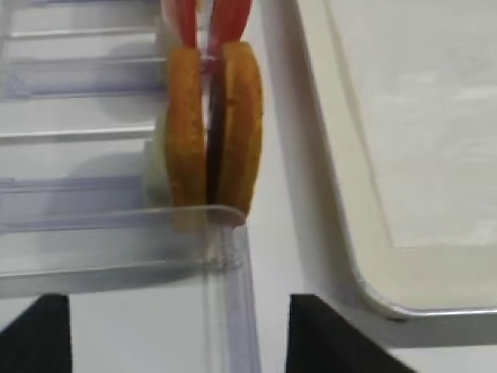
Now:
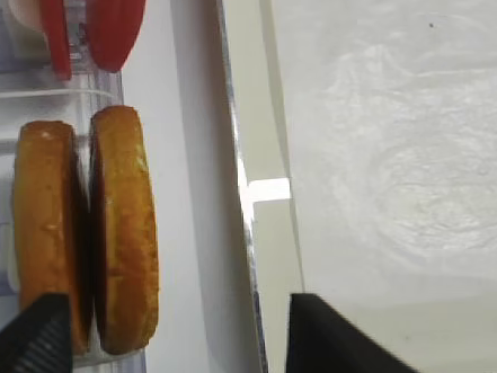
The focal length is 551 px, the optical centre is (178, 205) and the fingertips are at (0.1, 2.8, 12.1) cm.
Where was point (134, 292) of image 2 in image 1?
[246, 118]
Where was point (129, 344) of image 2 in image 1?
[240, 177]
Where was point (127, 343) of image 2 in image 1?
[239, 176]
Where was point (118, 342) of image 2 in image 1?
[232, 171]
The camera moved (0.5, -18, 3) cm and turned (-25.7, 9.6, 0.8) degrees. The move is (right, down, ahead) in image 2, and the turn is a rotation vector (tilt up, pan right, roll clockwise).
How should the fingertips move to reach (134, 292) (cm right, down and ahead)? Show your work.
Match in image 1: (246, 118)
Lens distortion: small
Without the rotation = (246, 118) rotated by (25.7, -9.6, -0.8) degrees = (152, -175)
Parallax in y = -175 - 292 = -467 px
Pixels from centre = -175 - 205 = -380 px
Depth = (focal length * move down - pixels from centre * move ahead) / parallax = (551 * (-18) - (-380) * 3) / (-467) = (-9918 - (-1140)) / (-467) = -8778 / (-467) = 18.8 cm
Right of the camera = (x - centre x) * depth / focal length = (134 - 178) * 18.8 / 551 = -1.5 cm
Down from the camera = (y - centre y) * depth / focal length = (292 - 205) * 18.8 / 551 = 3.0 cm
From the fingertips = (right, down, depth) - fingertips = (-1.5, 3.0, 18.8) - (0.1, 2.8, 12.1) = (-1.6, 0.2, 6.7) cm
Between the fingers? no
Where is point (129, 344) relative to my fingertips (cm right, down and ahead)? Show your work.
Match in image 1: (240, 177)
Lens distortion: small
Without the rotation = (240, 177) rotated by (25.7, -9.6, -0.8) degrees = (145, -96)
Parallax in y = -96 - 344 = -440 px
Pixels from centre = -96 - 205 = -301 px
Depth = (focal length * move down - pixels from centre * move ahead) / parallax = (551 * (-18) - (-301) * 3) / (-440) = (-9918 - (-903)) / (-440) = -9015 / (-440) = 20.5 cm
Right of the camera = (x - centre x) * depth / focal length = (129 - 178) * 20.5 / 551 = -1.8 cm
Down from the camera = (y - centre y) * depth / focal length = (344 - 205) * 20.5 / 551 = 5.2 cm
From the fingertips = (right, down, depth) - fingertips = (-1.8, 5.2, 20.5) - (0.1, 2.8, 12.1) = (-1.9, 2.4, 8.4) cm
Between the fingers? no
